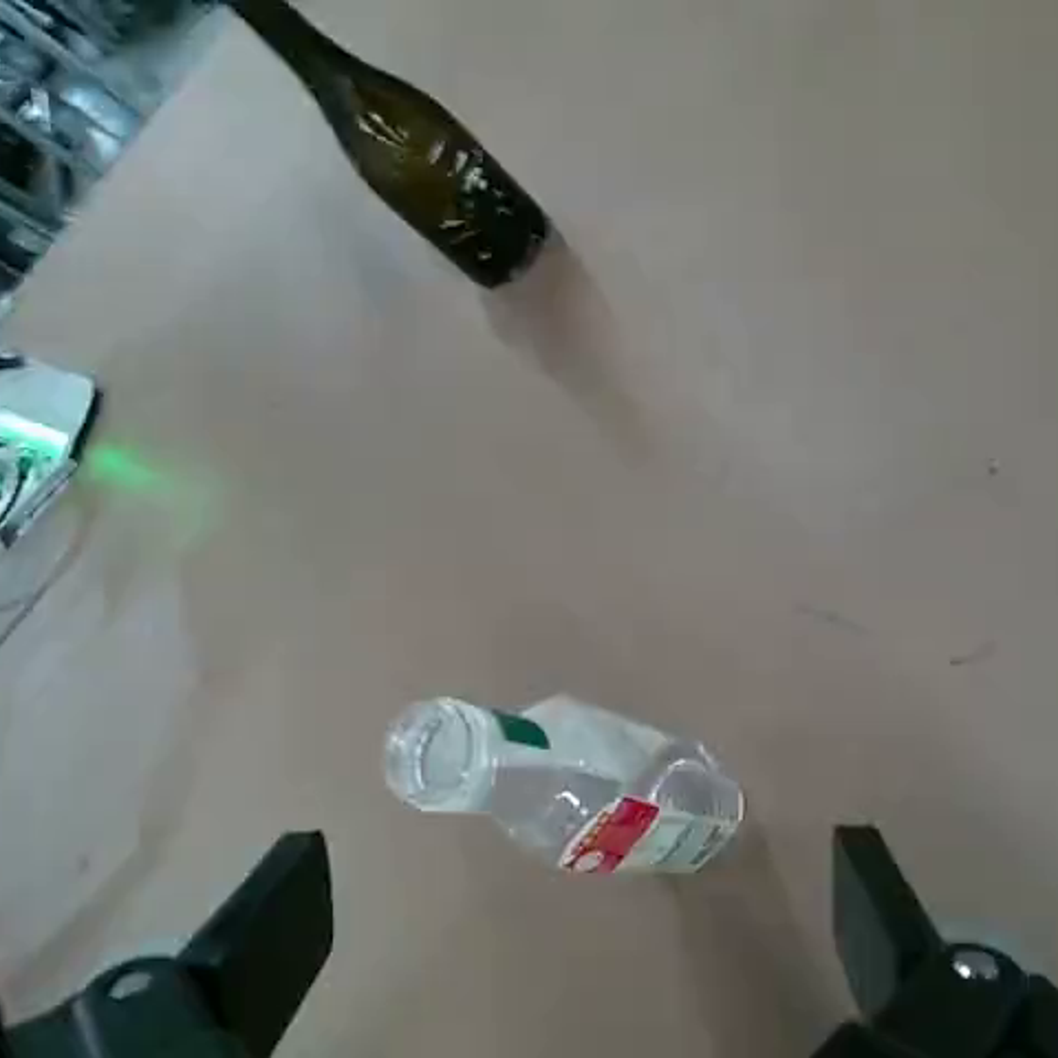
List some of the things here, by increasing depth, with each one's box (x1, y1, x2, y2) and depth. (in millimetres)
clear plastic bottle: [386, 697, 745, 873]; 316 mm
dark green glass bottle: [229, 0, 549, 287]; 628 mm

